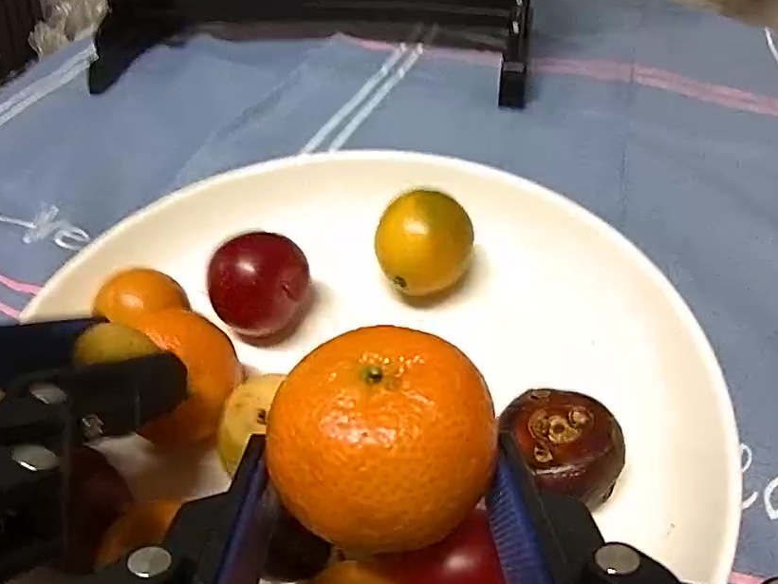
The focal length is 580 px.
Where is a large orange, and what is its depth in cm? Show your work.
Position in the image: (380, 425)
Opposite edges: (267, 448), (496, 430)
Apparent size = sqrt((496 - 267)**2 + (448 - 430)**2) = 230 px
Real size ~ 4.2 cm
Distance from the camera = focal length * real size / apparent size = 580 * 4.2 / 230 = 10.6 cm
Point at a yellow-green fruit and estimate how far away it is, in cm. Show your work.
Position in the image: (422, 241)
Opposite edges: (399, 197), (450, 287)
Apparent size = sqrt((450 - 399)**2 + (287 - 197)**2) = 103 px
Real size ~ 3.9 cm
Distance from the camera = focal length * real size / apparent size = 580 * 3.9 / 103 = 22.0 cm
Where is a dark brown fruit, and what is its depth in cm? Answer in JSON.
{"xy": [570, 438], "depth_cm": 16.1}
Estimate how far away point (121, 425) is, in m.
0.13
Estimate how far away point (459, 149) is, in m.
0.33
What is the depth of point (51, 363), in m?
0.15
